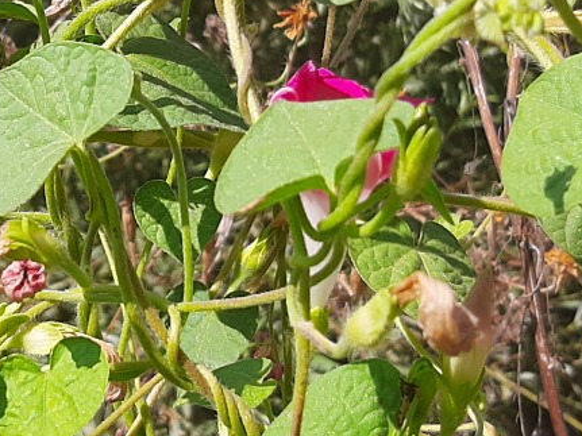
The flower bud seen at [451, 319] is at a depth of twenty-nine centimetres.
